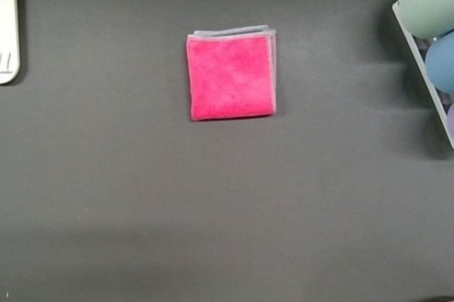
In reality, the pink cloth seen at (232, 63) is 0.12 meters wide.
